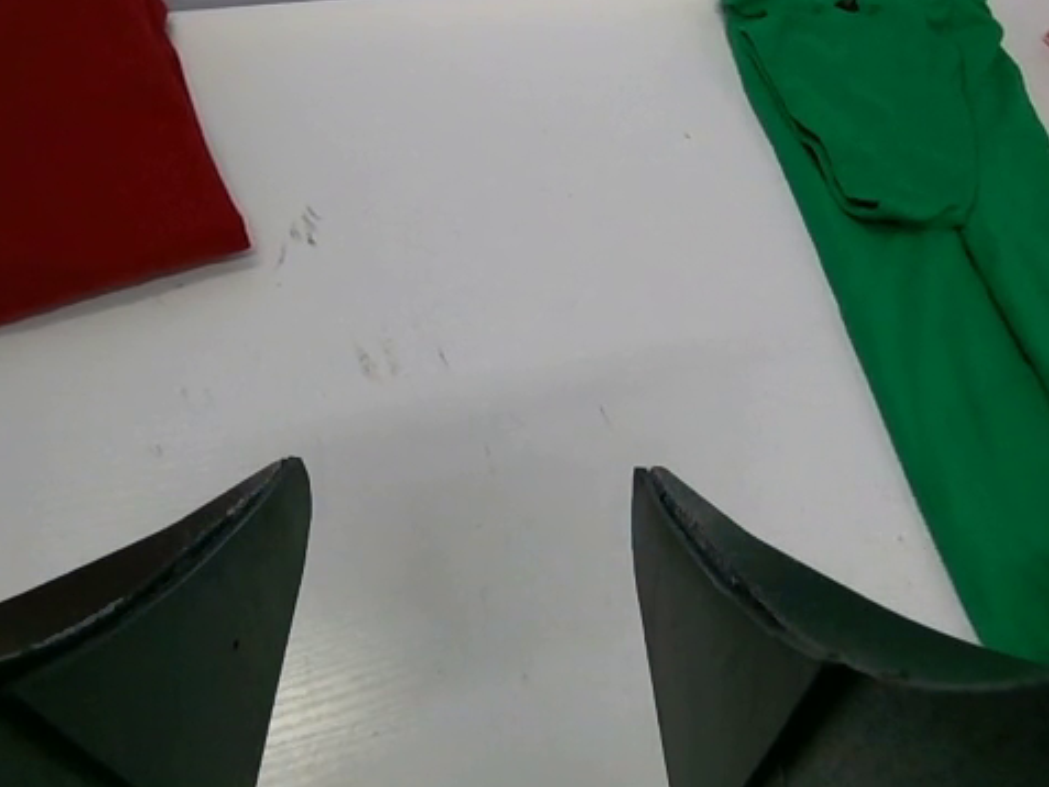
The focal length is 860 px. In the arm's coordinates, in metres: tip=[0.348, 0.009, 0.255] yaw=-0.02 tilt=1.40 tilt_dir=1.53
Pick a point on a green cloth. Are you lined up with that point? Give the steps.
Green cloth: pixel (1047, 440)
Going straight down, the gripper lands at: (404, 705)
Offset right in the picture ~ 0.336 m
Offset up in the picture ~ 0.146 m
Picture right, in the arm's axes = (cos(yaw), sin(yaw)) = (cos(-0.02), sin(-0.02)) = (1.000, -0.020)
Picture up, in the arm's axes = (-sin(yaw), cos(yaw)) = (0.020, 1.000)
Move = offset right * picture right + offset up * picture up = 0.336 * (1.000, -0.020) + 0.146 * (0.020, 1.000) = (0.339, 0.139) m
Target = tip + move = (0.348, 0.009) + (0.339, 0.139) = (0.687, 0.148) m
Length of the move = sqrt(0.339**2 + 0.139**2) = 0.366 m
Lined up (within 0.02 m)? 0.366 >= 0.02, so no
